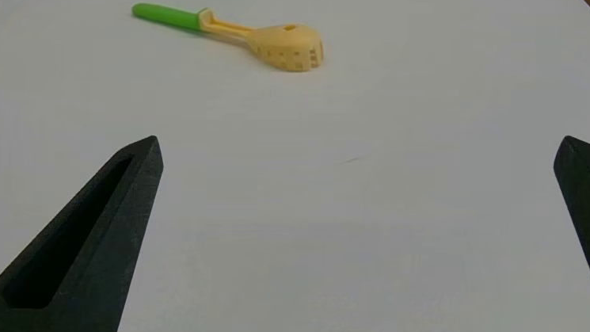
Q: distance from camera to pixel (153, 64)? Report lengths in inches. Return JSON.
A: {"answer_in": 15.8}
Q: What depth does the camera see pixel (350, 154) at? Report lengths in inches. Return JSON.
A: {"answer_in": 12.7}
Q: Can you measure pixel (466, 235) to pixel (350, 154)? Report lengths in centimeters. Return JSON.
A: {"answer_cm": 8.8}
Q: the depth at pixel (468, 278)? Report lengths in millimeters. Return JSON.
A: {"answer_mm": 253}
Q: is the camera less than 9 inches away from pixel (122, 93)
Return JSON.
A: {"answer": false}
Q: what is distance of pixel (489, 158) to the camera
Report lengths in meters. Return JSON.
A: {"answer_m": 0.318}
